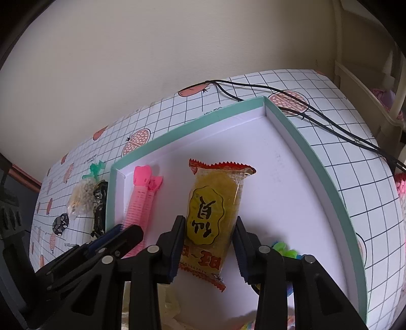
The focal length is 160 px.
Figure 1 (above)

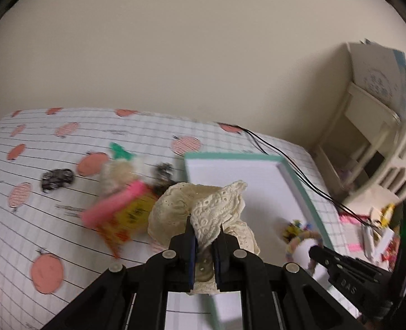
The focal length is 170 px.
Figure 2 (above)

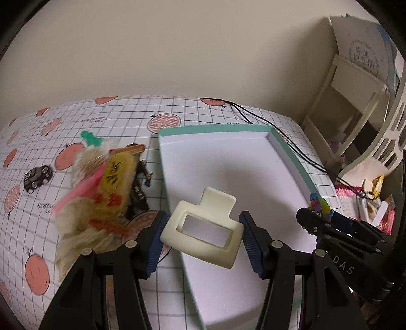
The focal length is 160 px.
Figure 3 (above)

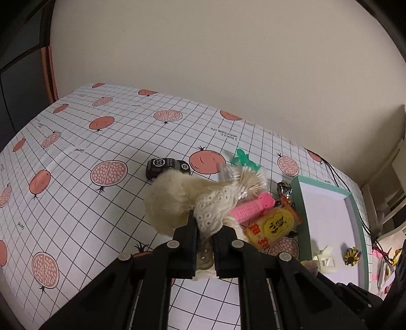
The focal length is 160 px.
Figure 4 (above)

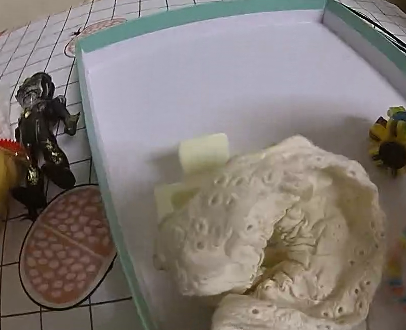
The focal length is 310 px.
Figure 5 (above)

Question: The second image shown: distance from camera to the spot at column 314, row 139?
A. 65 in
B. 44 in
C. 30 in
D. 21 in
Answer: D

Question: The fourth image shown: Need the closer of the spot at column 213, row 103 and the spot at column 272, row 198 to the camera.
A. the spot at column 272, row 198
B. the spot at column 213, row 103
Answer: A

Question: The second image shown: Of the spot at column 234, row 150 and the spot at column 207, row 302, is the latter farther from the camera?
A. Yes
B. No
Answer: B

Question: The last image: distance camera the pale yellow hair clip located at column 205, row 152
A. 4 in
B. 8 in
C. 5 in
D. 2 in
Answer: C

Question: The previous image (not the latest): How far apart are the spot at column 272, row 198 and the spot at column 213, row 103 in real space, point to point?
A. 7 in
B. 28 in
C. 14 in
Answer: C

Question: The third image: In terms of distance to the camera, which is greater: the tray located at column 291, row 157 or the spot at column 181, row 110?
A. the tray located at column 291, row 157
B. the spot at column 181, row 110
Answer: B

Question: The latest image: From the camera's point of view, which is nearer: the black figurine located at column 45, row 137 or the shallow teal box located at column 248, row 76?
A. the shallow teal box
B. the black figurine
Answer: B

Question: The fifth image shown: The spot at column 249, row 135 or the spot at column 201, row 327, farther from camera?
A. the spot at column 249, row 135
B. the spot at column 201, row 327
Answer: A

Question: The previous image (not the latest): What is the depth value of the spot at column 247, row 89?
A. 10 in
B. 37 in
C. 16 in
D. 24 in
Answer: C

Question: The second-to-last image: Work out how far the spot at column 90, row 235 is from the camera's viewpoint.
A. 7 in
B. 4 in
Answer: A

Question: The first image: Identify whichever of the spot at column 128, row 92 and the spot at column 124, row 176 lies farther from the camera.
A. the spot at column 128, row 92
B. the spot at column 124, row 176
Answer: A

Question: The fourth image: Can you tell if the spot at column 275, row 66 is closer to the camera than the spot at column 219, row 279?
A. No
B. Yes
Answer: A

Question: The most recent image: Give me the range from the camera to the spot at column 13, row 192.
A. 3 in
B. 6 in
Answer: B

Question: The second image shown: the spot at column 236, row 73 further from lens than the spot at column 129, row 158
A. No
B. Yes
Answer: B

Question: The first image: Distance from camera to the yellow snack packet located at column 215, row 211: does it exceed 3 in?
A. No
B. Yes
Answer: B

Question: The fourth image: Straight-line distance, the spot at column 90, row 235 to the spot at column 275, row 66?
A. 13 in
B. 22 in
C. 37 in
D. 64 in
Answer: B

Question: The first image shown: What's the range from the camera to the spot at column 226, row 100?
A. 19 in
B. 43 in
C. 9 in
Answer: C

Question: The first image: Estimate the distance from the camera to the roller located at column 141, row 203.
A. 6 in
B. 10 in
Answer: A

